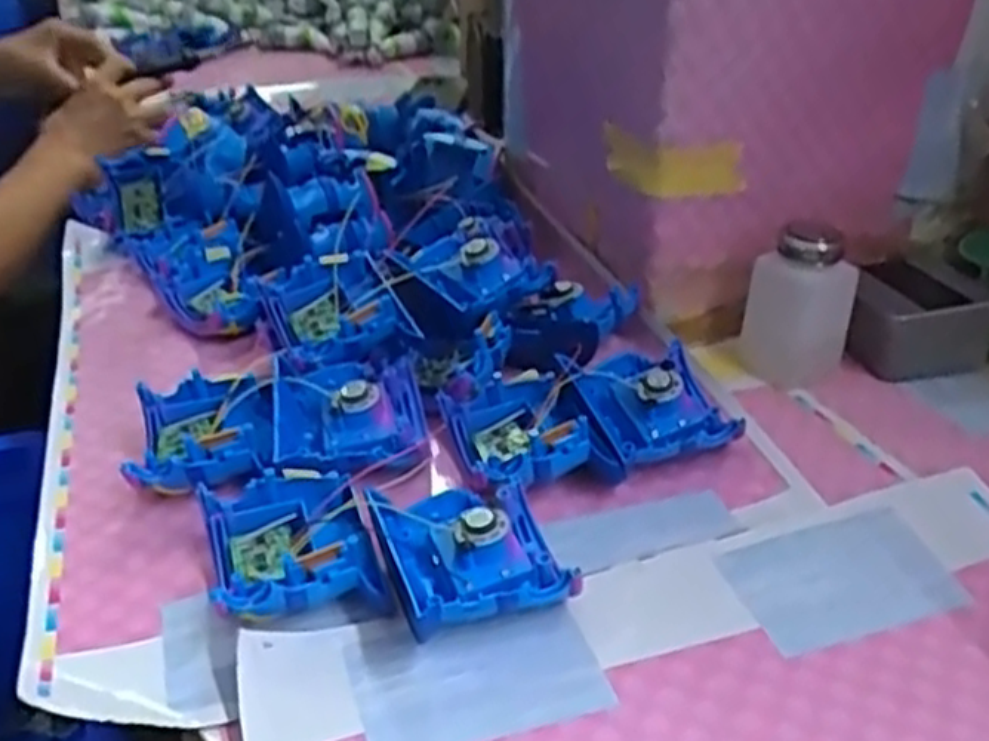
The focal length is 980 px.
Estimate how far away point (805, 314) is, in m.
0.625
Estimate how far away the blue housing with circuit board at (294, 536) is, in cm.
48.3
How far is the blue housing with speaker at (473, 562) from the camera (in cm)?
48.3
